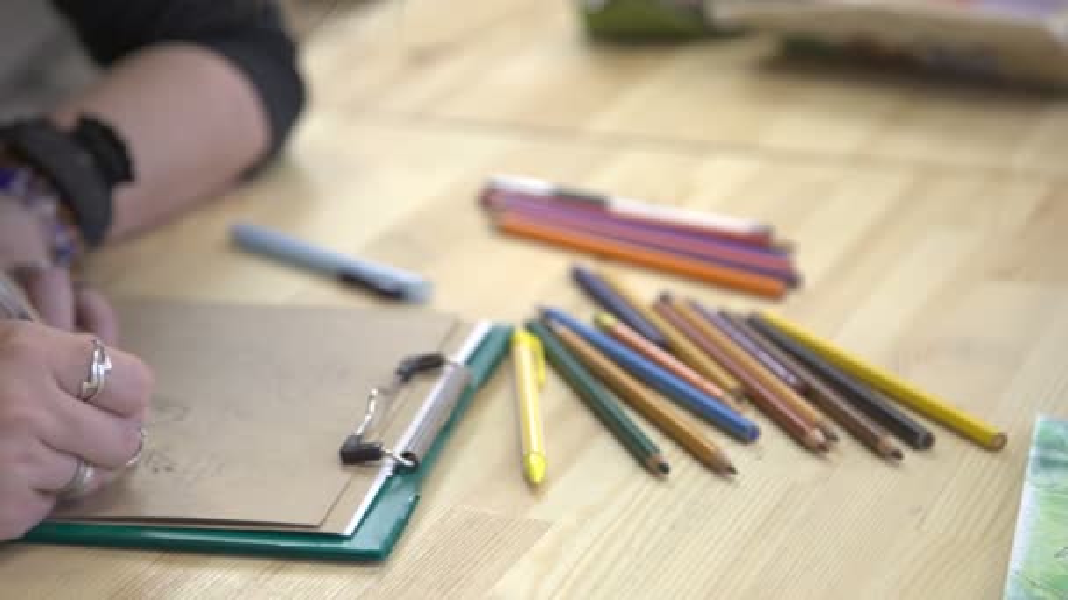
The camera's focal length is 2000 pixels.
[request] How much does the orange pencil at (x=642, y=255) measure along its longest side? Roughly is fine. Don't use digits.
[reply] One hundred seventy millimetres.
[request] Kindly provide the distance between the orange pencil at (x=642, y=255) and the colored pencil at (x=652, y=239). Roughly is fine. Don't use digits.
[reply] Twenty millimetres.
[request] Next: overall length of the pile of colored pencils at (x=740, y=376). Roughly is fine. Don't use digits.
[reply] Two hundred forty-nine millimetres.
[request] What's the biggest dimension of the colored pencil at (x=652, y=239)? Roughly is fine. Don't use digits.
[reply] One hundred eighty millimetres.
